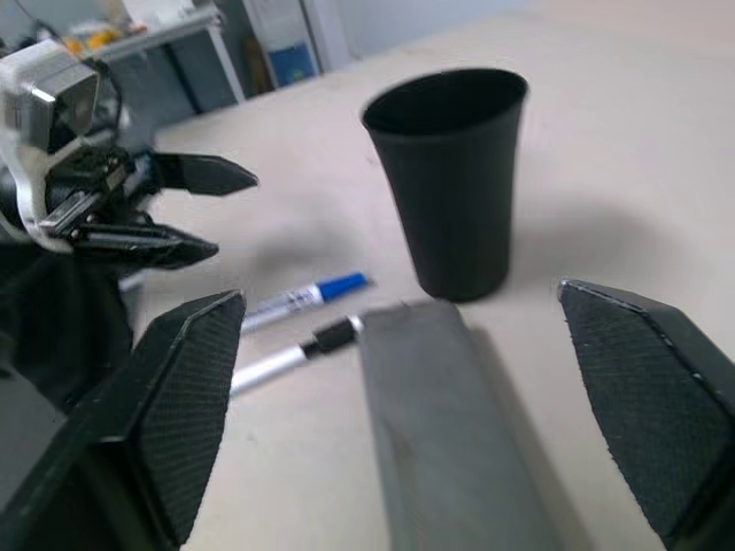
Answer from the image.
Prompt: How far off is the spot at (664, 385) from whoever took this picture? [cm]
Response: 6.7

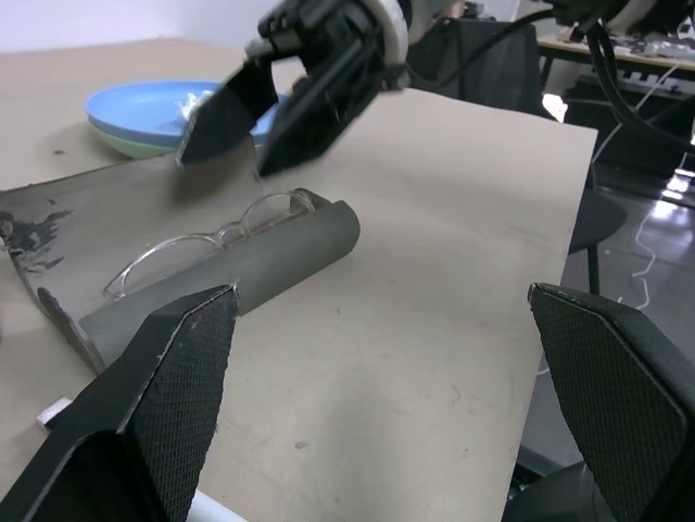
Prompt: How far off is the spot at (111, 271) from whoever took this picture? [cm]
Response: 22.6

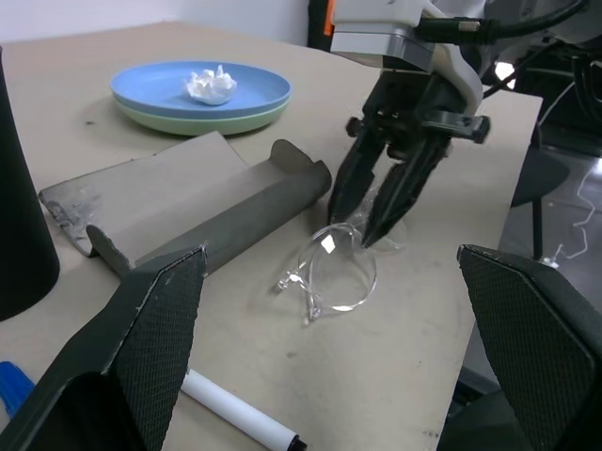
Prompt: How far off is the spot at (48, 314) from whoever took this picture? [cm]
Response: 19.2

